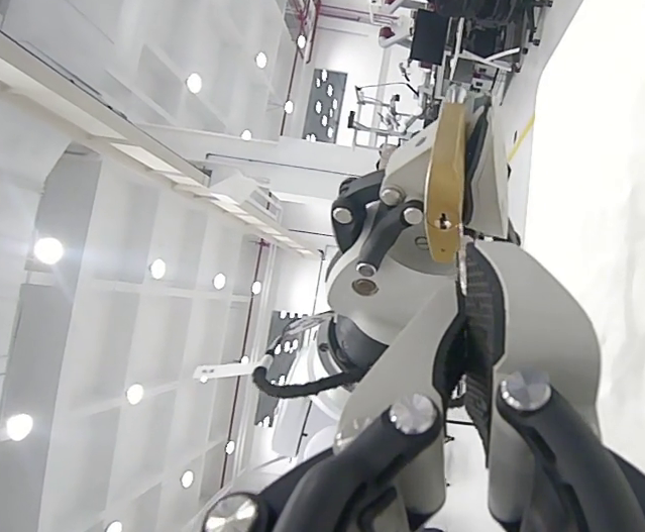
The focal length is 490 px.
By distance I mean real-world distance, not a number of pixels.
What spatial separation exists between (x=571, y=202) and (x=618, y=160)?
0.321ft

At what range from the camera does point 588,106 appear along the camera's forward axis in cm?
38.9

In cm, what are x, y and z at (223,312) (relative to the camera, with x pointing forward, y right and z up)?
(680.0, -122.8, -58.9)

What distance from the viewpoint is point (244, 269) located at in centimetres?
714.8

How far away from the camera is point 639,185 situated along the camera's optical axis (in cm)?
27.5

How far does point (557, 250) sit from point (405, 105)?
21.112 ft

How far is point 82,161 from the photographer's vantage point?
15.239 ft

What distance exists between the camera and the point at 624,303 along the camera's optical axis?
27.8 cm

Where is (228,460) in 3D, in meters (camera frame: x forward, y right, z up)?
(6.910, -1.225, -2.621)

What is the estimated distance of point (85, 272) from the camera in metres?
4.815

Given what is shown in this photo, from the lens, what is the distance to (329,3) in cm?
687.5

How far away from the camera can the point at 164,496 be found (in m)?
6.163

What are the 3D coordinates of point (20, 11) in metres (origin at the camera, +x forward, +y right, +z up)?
(4.005, -2.202, 1.874)

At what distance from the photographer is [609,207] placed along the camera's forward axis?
0.320 m

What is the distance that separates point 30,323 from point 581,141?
4.771m

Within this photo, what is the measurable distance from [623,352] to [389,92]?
22.389 feet

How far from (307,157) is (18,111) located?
2.571 metres

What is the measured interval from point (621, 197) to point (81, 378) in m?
5.241
